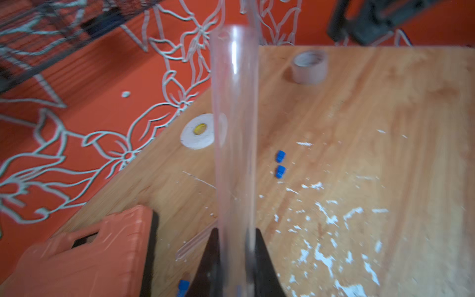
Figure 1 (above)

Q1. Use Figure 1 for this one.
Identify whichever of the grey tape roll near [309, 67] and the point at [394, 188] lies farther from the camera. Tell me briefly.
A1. The grey tape roll near [309, 67].

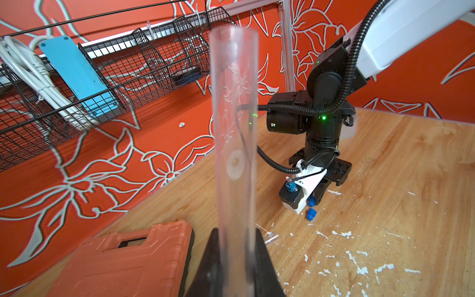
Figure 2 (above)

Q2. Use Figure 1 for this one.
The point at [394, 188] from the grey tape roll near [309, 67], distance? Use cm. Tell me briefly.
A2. About 31.5 cm apart.

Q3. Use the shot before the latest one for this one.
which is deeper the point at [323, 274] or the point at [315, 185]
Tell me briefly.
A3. Looks like the point at [315, 185].

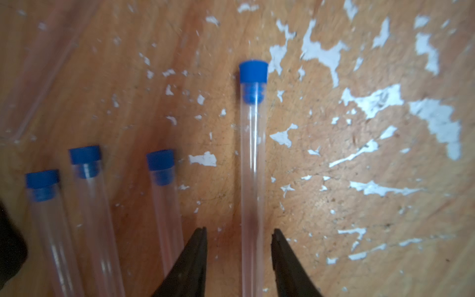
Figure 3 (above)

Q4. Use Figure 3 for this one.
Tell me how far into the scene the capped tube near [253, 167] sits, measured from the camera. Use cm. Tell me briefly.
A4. It's about 10.9 cm away.

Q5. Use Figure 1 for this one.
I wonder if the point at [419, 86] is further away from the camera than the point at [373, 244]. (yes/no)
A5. yes

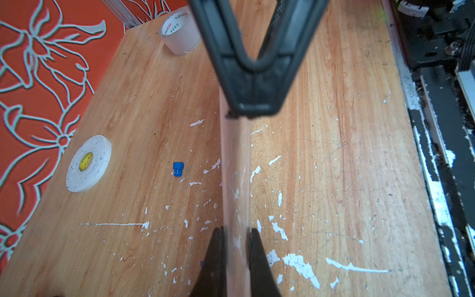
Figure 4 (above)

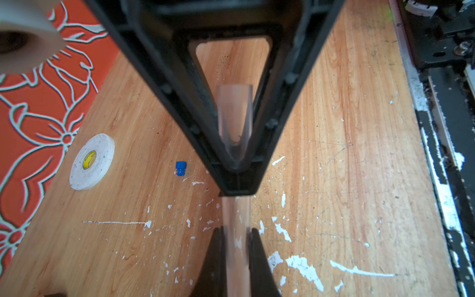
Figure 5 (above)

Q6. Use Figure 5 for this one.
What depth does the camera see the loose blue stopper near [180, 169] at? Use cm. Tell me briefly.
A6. The camera is 26.4 cm from the loose blue stopper near [180, 169].

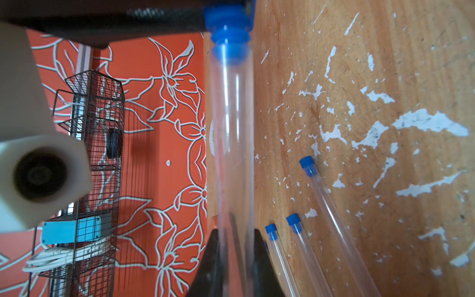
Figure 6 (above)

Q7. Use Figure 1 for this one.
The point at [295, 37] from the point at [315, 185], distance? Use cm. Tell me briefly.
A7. Around 62.8 cm, point to point.

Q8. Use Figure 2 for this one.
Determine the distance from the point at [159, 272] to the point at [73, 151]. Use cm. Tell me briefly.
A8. approx 36.4 cm

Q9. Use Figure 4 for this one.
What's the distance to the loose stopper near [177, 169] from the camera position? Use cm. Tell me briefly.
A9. It's roughly 26.6 cm from the lens.

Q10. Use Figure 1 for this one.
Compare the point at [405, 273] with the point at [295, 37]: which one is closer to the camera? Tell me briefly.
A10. The point at [405, 273], it seems.

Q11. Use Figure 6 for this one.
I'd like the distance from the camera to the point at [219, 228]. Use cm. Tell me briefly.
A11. The depth is 6.8 cm.

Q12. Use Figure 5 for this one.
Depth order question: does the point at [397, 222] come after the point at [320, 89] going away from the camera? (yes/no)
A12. no

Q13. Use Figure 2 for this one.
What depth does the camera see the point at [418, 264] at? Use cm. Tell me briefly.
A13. About 25.5 cm from the camera.

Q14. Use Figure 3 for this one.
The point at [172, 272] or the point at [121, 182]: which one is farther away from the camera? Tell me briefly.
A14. Looks like the point at [121, 182].

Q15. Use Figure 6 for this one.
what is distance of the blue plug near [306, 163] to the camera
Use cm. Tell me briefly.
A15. The camera is 19.9 cm from the blue plug near [306, 163].

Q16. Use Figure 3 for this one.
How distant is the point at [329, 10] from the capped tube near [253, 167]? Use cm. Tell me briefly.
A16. Straight line: 9.6 cm.

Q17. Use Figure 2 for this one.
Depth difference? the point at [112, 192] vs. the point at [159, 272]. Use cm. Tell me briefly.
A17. Around 20.9 cm deeper.

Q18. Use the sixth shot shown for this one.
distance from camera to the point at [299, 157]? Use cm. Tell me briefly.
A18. 22.6 cm, roughly.

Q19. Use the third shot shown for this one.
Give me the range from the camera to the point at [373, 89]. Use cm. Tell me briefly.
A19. 9.4 cm or so.

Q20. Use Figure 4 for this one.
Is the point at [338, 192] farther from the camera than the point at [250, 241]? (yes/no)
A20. yes

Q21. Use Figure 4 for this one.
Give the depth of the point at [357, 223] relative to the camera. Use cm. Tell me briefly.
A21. Estimated at 16.8 cm.

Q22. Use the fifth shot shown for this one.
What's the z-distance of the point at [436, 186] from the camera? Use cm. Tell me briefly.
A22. The point at [436, 186] sits about 15.6 cm away.

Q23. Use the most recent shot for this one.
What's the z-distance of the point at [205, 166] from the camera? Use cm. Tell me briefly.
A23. 68.2 cm from the camera.

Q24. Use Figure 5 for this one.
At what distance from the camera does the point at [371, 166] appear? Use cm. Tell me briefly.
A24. Depth: 18.1 cm.

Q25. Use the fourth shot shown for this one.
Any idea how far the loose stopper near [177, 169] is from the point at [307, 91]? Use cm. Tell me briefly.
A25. Somewhere around 22.8 cm.

